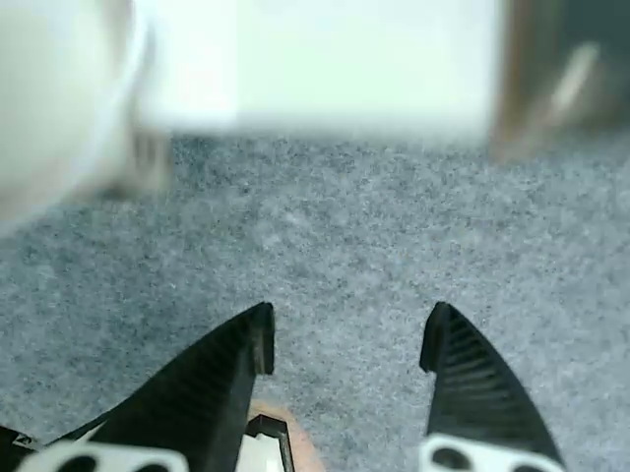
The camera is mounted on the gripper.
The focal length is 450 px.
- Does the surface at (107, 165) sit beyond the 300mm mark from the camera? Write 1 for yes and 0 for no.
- 0
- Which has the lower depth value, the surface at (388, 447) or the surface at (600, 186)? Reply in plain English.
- Of the surface at (388, 447) and the surface at (600, 186), the lower depth value goes to the surface at (600, 186).
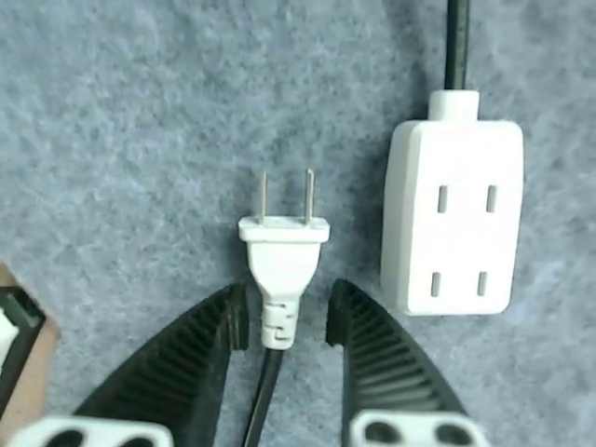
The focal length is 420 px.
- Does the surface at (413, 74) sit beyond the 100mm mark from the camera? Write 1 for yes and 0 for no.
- 1
